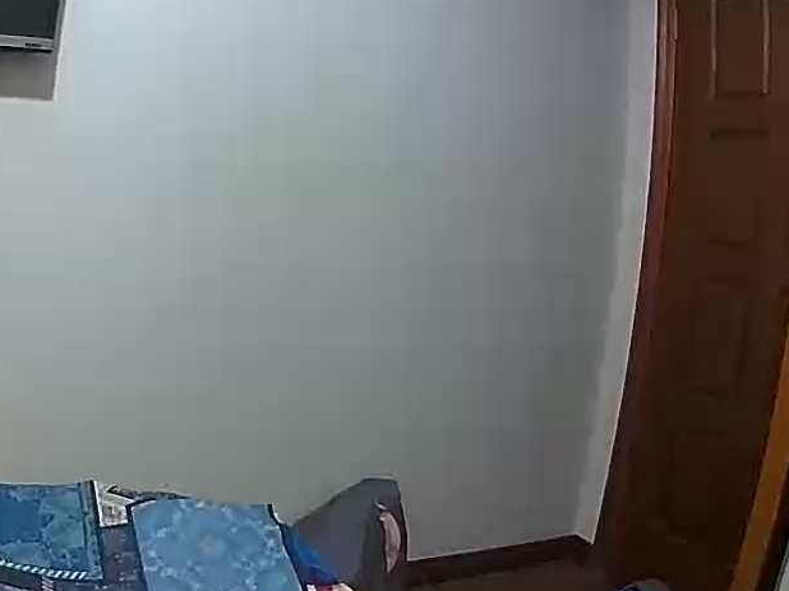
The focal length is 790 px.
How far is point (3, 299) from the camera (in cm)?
153.3
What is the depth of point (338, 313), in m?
1.86
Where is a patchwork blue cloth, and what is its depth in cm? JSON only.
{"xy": [203, 554], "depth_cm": 96.0}
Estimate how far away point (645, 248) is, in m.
2.13
